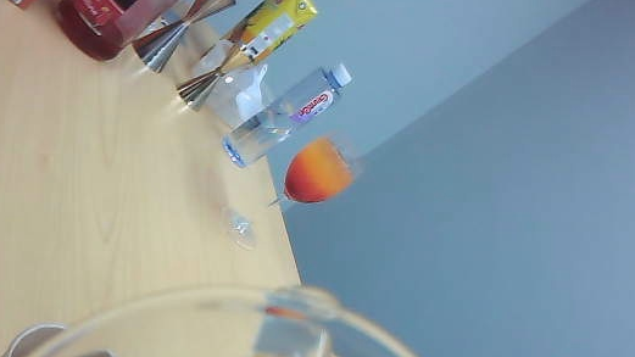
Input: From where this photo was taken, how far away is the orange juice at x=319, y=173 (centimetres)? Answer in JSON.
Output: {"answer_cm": 73.5}
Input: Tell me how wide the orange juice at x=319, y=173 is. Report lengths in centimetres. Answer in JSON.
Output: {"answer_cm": 9.1}
